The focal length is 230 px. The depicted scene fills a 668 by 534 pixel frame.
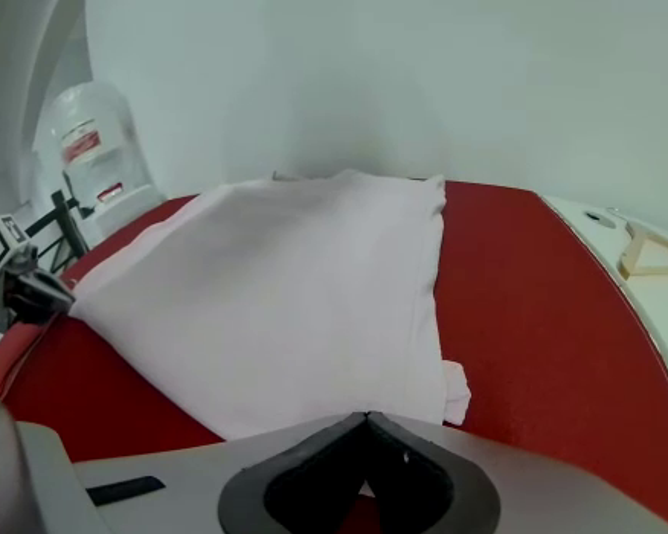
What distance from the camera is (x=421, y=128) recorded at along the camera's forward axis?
0.436 meters

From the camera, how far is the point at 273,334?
0.152 m

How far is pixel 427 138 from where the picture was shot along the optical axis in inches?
17.35

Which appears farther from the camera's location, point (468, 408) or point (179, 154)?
point (179, 154)

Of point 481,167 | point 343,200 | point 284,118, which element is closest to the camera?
point 343,200

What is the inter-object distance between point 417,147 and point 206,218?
43.7cm

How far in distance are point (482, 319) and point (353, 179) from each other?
39.1 centimetres

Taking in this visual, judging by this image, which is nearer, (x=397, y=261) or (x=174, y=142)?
(x=397, y=261)

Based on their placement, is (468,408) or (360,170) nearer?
(468,408)

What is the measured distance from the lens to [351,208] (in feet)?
1.033

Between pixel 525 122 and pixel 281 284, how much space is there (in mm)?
534

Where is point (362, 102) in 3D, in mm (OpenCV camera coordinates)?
(51, -357, 455)

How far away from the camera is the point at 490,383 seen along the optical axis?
102 millimetres

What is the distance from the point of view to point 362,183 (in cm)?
43.7

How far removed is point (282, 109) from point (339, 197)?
1.128ft

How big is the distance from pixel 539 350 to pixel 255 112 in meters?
0.723

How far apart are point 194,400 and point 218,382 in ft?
0.063

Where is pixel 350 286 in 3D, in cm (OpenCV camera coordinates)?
(1.3, 1.5, 18.2)

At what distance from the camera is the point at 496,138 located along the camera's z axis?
1.242 ft

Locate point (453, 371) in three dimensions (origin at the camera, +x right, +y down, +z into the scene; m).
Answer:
(0.068, 0.059, 0.112)

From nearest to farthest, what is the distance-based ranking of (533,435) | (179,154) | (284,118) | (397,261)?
(533,435) < (397,261) < (284,118) < (179,154)

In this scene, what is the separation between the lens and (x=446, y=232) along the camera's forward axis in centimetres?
25.4

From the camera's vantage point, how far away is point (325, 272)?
0.206 metres
